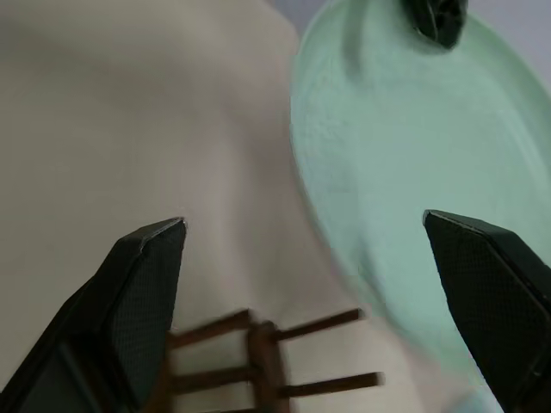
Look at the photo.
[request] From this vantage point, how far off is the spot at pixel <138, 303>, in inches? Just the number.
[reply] 2.7
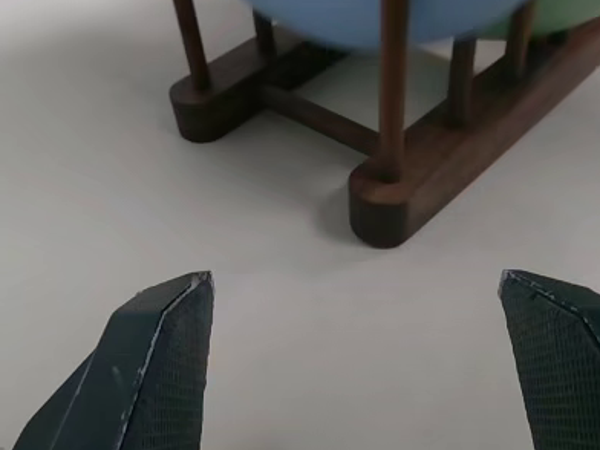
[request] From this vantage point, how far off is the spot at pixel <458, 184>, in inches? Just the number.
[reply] 8.4
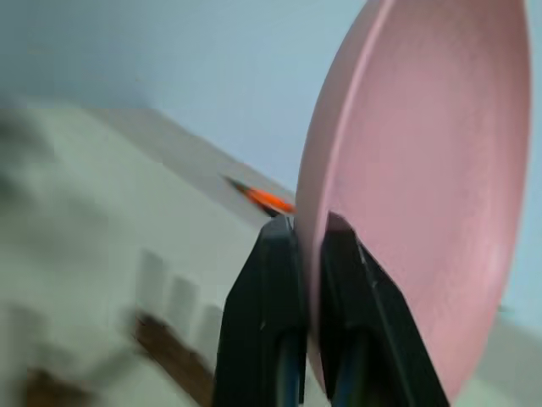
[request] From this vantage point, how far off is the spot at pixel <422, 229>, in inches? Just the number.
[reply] 6.3
